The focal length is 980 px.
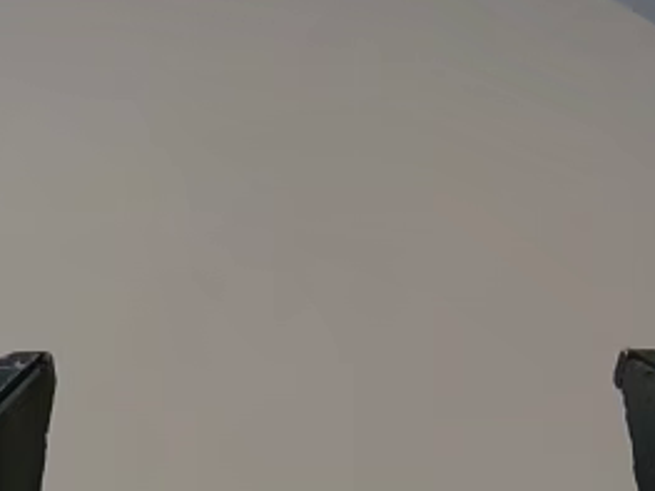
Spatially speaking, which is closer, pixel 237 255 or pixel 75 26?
pixel 237 255

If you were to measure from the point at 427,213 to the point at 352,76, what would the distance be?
0.507 ft

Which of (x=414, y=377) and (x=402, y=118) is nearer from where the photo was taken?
(x=414, y=377)

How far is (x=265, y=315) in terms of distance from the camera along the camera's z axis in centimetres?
30.3

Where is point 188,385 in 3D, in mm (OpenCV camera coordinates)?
(-39, 39, 271)

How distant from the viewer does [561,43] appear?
530 mm

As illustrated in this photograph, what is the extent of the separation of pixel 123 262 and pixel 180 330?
0.164 feet

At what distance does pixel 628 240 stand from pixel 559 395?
0.311 feet

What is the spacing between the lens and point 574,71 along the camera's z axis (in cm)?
49.4

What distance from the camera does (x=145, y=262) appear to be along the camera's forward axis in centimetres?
33.5

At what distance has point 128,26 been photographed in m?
0.585

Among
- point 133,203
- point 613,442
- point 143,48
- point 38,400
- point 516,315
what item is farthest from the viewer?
point 143,48

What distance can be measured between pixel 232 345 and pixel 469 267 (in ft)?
0.281

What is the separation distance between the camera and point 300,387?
270mm

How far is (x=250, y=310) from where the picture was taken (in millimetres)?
306

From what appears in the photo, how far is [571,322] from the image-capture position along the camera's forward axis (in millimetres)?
297

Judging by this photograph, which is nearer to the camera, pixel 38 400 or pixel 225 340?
pixel 38 400

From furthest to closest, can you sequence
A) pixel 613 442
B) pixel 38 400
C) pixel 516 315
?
pixel 516 315 → pixel 613 442 → pixel 38 400

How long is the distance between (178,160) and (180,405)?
0.554 feet

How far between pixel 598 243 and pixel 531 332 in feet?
0.207

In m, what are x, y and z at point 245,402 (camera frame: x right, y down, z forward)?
(-0.023, 0.043, 0.264)

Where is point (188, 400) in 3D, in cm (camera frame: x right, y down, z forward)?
(-3.8, 4.2, 26.5)

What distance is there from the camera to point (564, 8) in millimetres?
584
